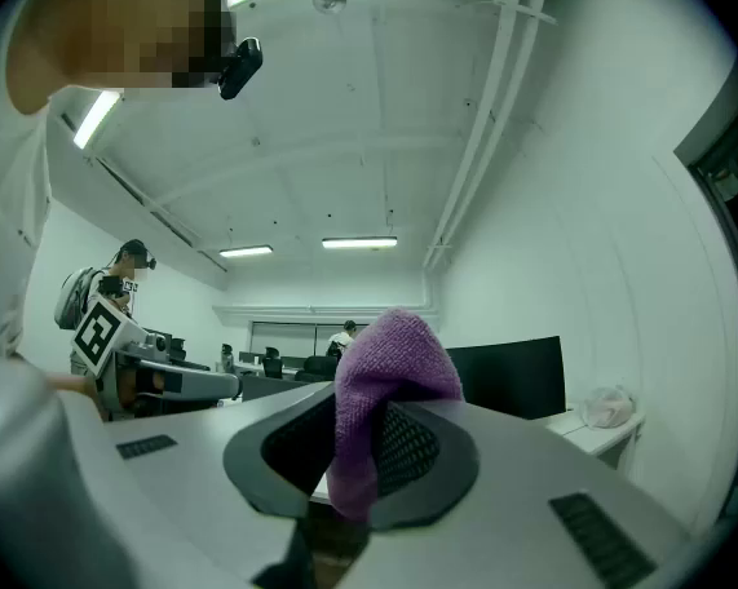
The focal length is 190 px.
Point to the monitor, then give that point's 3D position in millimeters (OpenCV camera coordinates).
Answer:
(506,375), at (618, 364, 752)

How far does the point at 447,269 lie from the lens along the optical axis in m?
3.778

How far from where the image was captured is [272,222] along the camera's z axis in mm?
3363

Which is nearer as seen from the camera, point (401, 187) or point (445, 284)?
point (401, 187)

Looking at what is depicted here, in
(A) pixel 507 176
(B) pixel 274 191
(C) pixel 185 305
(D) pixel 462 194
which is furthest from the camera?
(C) pixel 185 305

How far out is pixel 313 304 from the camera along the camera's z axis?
435.4 cm

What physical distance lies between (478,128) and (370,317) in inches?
147.42

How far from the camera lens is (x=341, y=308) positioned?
3888 mm

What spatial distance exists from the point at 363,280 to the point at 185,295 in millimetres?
4182

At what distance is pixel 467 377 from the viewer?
2.617 ft

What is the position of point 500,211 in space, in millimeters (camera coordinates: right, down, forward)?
(1475, -909, 1846)

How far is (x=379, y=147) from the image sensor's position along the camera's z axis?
1949 mm

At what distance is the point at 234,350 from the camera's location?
4.328 metres

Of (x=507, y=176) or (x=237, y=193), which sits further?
(x=237, y=193)

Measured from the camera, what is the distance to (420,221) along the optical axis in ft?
11.075

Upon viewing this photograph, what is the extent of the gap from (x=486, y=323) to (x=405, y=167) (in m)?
2.341

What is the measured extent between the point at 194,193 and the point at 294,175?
6.189 feet

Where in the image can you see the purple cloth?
(376,403)

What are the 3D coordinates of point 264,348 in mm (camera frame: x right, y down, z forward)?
(-2661, 1395, 4495)
